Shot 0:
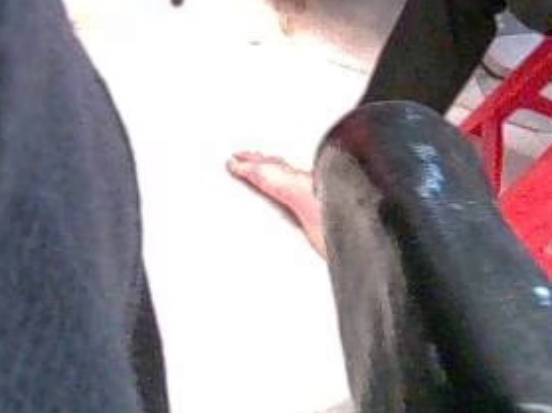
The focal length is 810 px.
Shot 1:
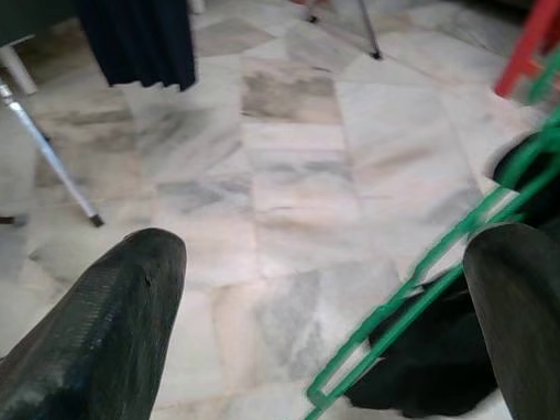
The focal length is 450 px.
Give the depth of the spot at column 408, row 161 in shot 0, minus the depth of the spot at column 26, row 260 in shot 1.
-1.047 meters

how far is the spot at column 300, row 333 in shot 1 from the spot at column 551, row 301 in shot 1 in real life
0.909 meters

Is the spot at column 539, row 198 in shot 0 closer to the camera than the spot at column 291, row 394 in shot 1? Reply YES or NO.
NO

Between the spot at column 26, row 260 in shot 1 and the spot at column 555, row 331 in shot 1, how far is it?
1.267 meters

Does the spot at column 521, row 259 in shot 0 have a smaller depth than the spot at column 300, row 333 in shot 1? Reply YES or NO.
YES

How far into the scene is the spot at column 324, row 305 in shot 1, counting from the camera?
0.975 meters

